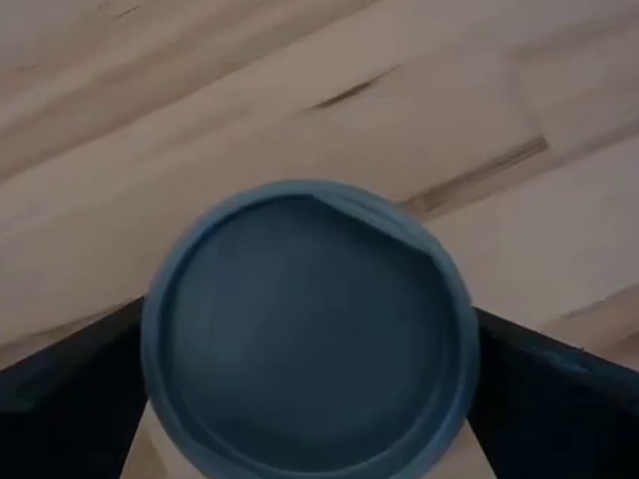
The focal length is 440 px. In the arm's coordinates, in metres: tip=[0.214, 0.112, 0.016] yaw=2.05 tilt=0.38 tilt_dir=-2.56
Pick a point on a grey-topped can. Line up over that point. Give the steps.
Grey-topped can: at (309, 329)
Going straight down, the gripper lands at: (304, 321)
Gap right in the image ~ 0.000 m
Gap up in the image ~ 0.001 m
Image right, in the arm's axes = (cos(yaw), sin(yaw)) = (cos(2.05), sin(2.05)) = (-0.461, 0.887)
Image up, in the arm's axes = (-sin(yaw), cos(yaw)) = (-0.887, -0.461)
Move = gap right * image right + gap up * image up = 0.000 * (-0.461, 0.887) + 0.001 * (-0.887, -0.461) = (-0.001, 0.000) m
Target = tip + move = (0.214, 0.112) + (-0.001, 0.000) = (0.213, 0.112) m
Length of the move = sqrt((-0.001)**2 + 0.000**2) = 0.001 m
Lined up before the move (within 0.02 m)? 0.001 < 0.02, so yes
